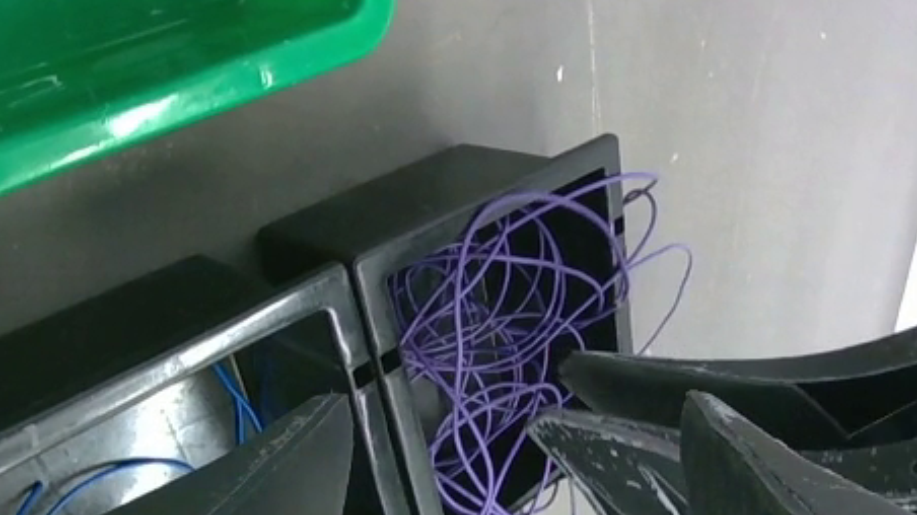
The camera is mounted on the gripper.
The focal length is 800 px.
Operator: Must the end effector translate rightward to align with the tray at 15,55? Yes or no?
Robot: No.
Operator: How far forward, along the gripper's axis, is the tray at 15,55 from the tips of the jaws?
Robot: About 10.9 cm.
